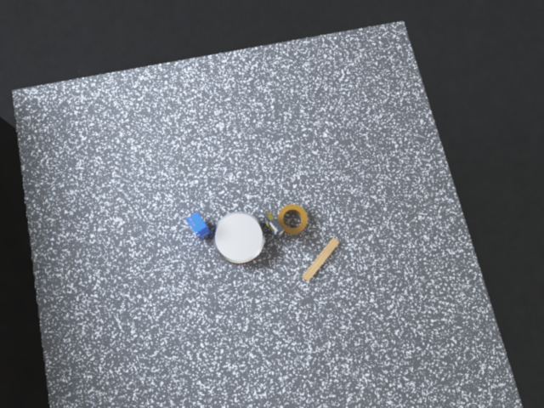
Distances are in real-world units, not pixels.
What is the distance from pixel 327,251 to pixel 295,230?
6.5 cm
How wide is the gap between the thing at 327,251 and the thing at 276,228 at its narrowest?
7.1 cm
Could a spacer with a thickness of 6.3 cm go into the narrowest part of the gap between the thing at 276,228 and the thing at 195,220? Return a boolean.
true
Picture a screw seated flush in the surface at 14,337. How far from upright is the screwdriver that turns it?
90 deg
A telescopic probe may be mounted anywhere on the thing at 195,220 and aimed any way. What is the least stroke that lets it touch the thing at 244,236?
0.8 cm
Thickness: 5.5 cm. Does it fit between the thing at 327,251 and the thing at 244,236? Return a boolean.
true
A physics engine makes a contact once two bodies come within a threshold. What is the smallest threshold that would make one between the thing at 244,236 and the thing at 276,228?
1.0 cm
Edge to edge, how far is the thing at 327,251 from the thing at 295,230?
4.8 cm
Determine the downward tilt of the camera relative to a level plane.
77 deg
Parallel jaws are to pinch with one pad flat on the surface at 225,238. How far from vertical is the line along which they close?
0 deg
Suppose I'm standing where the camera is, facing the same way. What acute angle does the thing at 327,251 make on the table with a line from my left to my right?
51 deg
